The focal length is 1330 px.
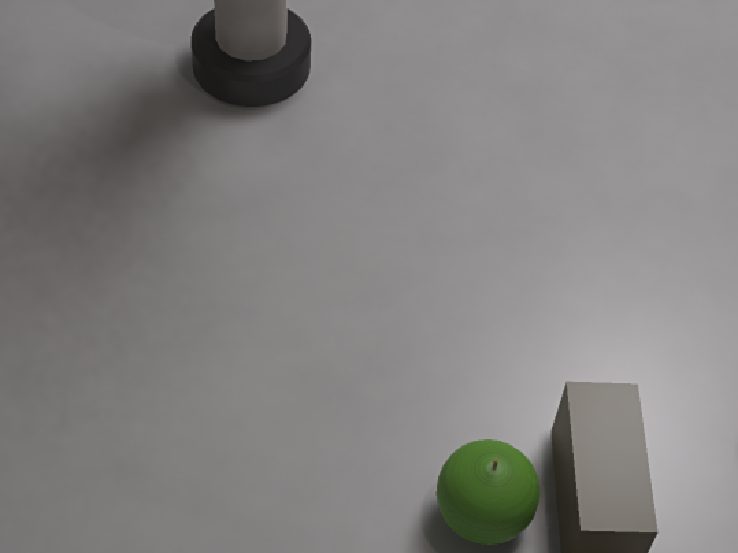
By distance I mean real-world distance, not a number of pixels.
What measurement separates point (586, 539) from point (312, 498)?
0.177 m

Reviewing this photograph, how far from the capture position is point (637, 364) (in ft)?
3.037

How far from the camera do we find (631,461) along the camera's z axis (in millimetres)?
808

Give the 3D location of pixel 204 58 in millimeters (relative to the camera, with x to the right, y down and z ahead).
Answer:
(-128, -170, 1034)

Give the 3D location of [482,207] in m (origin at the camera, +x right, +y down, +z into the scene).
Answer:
(0.086, -0.052, 1.004)

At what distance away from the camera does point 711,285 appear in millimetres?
971

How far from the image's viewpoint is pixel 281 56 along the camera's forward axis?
3.409 ft

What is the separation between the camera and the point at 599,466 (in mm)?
805

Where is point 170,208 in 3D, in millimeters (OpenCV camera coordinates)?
(-147, -50, 987)

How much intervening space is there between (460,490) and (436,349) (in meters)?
0.144

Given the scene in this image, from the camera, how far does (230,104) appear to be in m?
1.053

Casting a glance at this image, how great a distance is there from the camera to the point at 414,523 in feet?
2.773

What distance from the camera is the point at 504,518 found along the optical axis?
79.9 centimetres

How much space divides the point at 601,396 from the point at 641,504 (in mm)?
76

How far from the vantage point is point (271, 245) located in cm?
97.1
